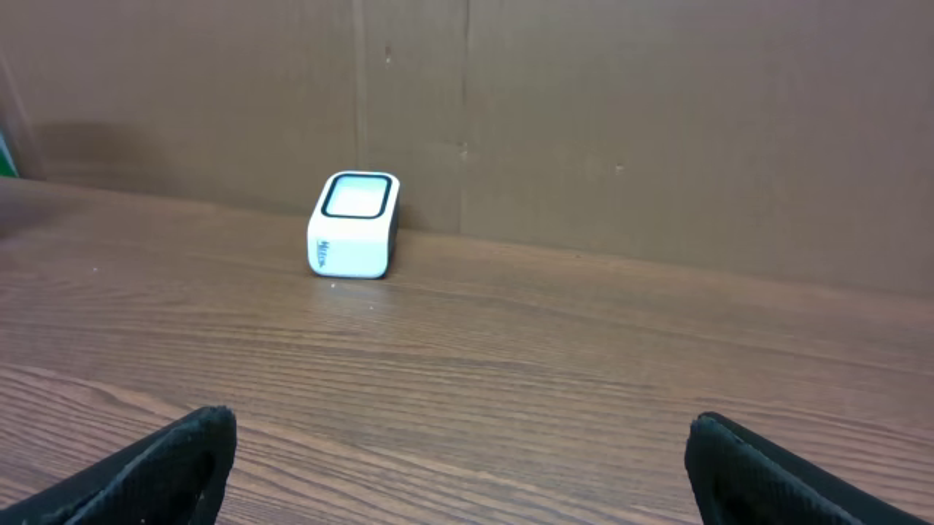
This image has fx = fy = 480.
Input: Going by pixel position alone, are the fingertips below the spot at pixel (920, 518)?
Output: no
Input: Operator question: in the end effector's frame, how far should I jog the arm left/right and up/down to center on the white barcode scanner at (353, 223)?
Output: 122 mm left, 108 mm down
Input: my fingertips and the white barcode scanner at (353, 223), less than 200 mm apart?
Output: no
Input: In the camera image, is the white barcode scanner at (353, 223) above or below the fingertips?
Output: above
